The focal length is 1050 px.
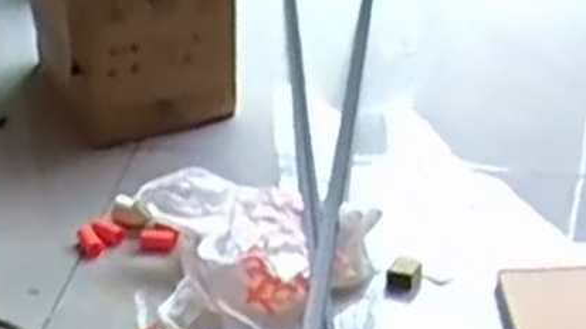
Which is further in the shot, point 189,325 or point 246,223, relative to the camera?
point 246,223

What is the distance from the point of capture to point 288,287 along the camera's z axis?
102.4 centimetres

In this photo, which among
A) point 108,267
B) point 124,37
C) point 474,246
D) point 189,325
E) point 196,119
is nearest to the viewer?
point 189,325

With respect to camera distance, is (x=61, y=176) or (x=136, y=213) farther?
(x=61, y=176)

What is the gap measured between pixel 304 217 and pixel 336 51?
2.539 ft

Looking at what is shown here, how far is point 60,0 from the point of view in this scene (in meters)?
1.235

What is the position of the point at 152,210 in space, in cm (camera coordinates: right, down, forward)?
(-14.7, 4.8, 109.6)

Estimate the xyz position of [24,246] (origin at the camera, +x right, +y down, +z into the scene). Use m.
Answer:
(-0.289, 0.088, 1.130)

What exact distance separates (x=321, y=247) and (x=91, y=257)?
0.246 metres

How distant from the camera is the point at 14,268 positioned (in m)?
1.090

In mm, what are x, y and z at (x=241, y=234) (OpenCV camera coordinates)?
(-52, 72, 1078)

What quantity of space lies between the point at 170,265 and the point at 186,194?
84 millimetres

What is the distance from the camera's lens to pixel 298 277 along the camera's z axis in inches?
40.67

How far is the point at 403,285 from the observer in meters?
1.086

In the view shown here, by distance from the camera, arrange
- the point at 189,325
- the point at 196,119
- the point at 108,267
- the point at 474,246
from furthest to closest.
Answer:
the point at 474,246
the point at 196,119
the point at 108,267
the point at 189,325

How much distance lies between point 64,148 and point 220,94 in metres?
0.214

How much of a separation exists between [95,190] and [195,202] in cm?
16.4

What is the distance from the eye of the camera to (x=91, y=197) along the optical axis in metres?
1.221

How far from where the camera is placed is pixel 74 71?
1.275 m

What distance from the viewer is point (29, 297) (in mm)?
1050

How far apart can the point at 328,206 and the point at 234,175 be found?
27.1 cm

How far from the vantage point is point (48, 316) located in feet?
3.382

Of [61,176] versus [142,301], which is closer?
[142,301]
